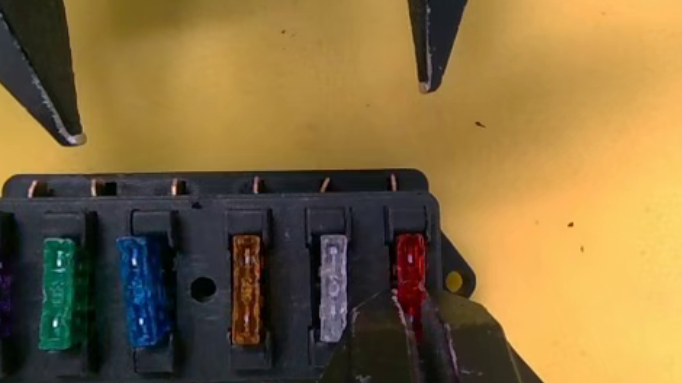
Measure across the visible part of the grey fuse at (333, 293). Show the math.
Actual span ~ 2.1 cm
Endpoints: (333, 235), (333, 341)
Apparent span = 341 - 235 = 106 px
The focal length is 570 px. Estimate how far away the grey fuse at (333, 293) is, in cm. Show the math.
Distance from the camera = focal length * actual span / apparent span = 570 * 2.1 / 106 = 11.3 cm
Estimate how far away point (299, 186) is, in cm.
13.0
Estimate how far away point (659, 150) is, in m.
0.142
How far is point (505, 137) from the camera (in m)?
0.139
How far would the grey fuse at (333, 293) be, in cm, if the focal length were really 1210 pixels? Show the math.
Distance from the camera = focal length * actual span / apparent span = 1210 * 2.1 / 106 = 24.0 cm
